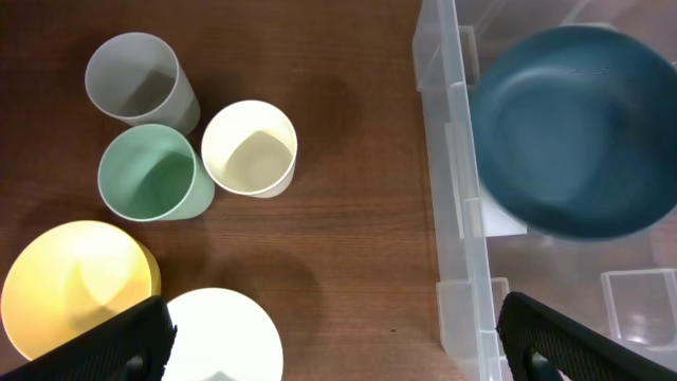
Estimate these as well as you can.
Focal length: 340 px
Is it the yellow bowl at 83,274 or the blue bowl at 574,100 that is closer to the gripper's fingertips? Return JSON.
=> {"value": "yellow bowl"}
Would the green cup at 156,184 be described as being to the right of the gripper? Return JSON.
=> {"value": false}
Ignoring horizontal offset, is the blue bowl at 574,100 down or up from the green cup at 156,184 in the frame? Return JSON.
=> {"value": "up"}
